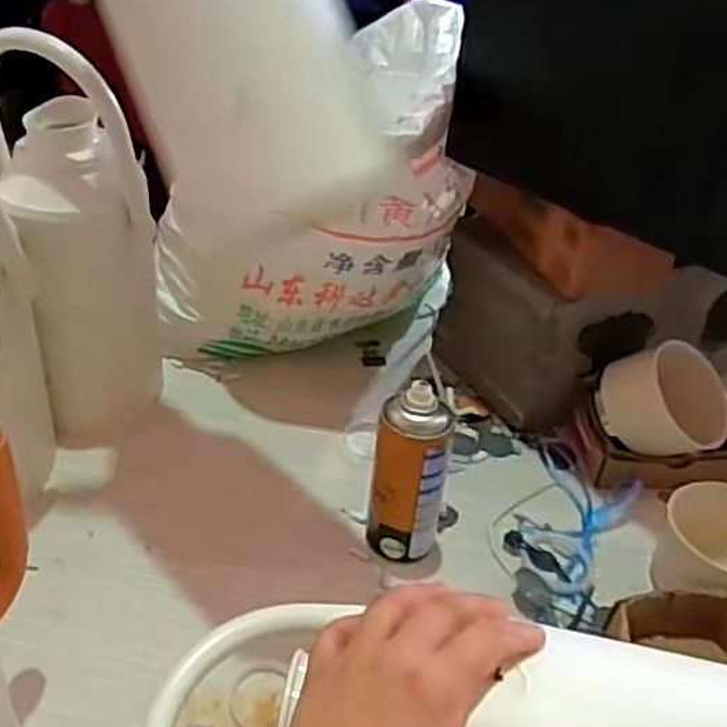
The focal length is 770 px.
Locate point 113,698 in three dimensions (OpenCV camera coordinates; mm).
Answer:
(-208, 274, 624)

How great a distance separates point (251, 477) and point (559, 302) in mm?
371

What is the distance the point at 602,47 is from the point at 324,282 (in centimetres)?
35.1

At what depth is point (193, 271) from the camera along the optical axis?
2.965ft

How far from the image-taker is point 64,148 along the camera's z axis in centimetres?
69.8

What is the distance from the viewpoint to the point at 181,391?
36.80 inches

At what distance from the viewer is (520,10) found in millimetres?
756

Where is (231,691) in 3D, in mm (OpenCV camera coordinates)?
(-114, 268, 642)

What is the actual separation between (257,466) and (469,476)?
0.229 meters

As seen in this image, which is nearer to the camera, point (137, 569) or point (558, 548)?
point (137, 569)

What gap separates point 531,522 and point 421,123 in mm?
411

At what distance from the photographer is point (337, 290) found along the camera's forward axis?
87.7cm

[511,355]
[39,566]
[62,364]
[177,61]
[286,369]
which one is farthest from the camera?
[286,369]

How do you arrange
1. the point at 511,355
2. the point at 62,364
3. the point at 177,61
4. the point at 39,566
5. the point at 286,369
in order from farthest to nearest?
the point at 286,369
the point at 511,355
the point at 62,364
the point at 39,566
the point at 177,61

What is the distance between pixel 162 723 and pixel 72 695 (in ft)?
0.611

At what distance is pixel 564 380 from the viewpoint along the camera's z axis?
89.4 cm

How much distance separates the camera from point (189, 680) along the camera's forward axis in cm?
50.0

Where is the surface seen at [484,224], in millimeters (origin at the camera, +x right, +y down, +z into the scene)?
(133, -165, 929)

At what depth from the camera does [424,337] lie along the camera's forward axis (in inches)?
42.41

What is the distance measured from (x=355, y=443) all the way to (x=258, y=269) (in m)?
0.224

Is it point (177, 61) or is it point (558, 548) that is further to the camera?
point (558, 548)

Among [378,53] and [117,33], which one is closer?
[117,33]

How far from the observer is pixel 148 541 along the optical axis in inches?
29.71
